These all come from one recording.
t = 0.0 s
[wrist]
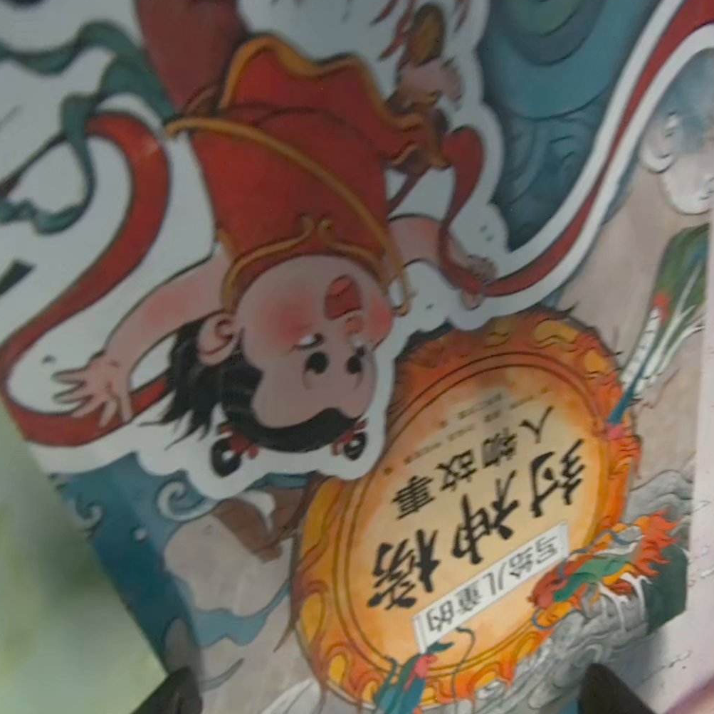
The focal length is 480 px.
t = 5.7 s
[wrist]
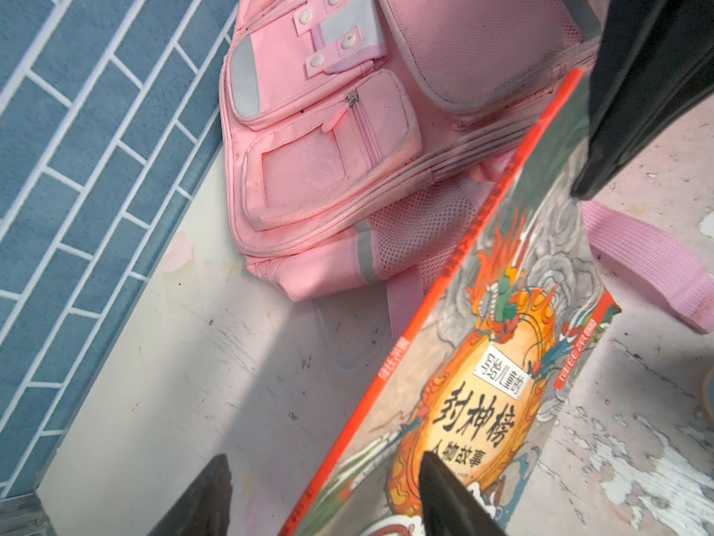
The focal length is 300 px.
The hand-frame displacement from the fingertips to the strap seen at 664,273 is 0.206 m to the right, 0.018 m up and 0.100 m forward.
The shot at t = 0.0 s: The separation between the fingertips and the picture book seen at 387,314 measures 0.071 m.
